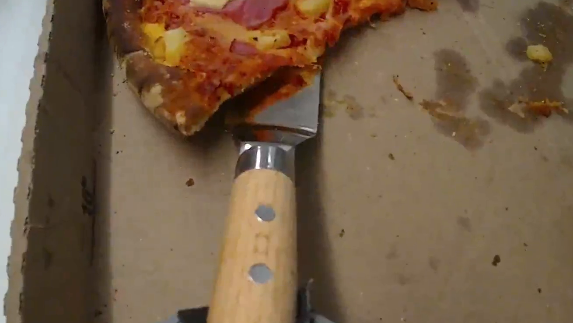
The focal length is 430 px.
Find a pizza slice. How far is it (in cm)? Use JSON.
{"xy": [211, 14], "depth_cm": 22.6}
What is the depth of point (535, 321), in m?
0.151
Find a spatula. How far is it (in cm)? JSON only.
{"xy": [253, 298], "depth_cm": 10.1}
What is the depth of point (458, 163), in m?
0.185
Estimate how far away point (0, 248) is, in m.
0.184
